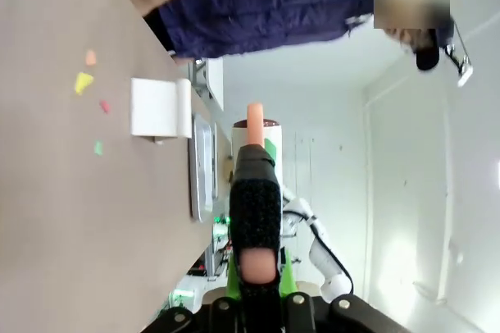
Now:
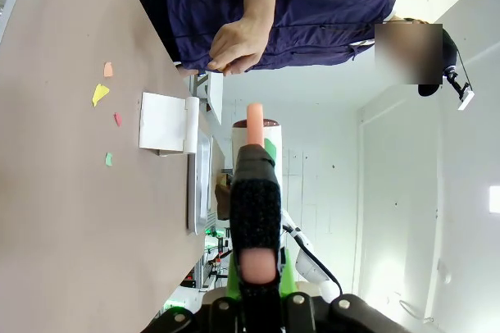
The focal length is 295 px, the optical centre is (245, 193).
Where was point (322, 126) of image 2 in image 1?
[327, 108]
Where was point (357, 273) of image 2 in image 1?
[369, 255]
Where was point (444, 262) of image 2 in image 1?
[455, 241]
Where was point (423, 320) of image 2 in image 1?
[436, 301]
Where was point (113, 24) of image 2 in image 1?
[94, 12]
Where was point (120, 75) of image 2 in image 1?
[105, 62]
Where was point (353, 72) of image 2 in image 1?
[355, 50]
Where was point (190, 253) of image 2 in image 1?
[196, 243]
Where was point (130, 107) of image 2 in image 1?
[119, 94]
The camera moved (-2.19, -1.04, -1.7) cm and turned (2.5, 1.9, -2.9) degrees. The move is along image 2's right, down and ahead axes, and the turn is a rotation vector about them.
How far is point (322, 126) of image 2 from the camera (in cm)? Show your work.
Match in image 1: (327, 108)
Lens distortion: small
Without the rotation = (327, 108) rotated by (-2.5, -1.9, 2.9) degrees = (319, 126)
Shift in x = 319 − 322 = -3 px, too small to triangulate
Estimated depth ≈ 386.4 cm
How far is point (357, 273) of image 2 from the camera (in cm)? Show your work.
Match in image 1: (369, 255)
Lens distortion: too large to triangulate
Estimated depth ≈ 378.9 cm
